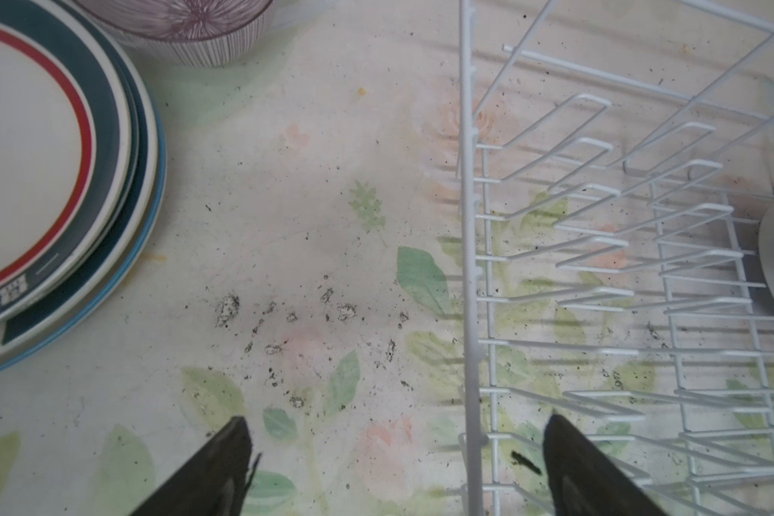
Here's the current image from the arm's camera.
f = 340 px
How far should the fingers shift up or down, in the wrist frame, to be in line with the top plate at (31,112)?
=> up: 69 mm
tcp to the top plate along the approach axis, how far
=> 124 mm
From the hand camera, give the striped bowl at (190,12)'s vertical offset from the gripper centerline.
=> up: 118 mm
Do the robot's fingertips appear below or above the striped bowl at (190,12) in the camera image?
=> below
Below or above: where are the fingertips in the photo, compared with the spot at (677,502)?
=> above
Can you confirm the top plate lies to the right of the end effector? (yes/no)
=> no
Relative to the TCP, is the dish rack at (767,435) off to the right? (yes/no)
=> yes
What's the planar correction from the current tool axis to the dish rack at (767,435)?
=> right: 305 mm, down: 165 mm
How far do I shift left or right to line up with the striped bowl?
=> left: 132 mm
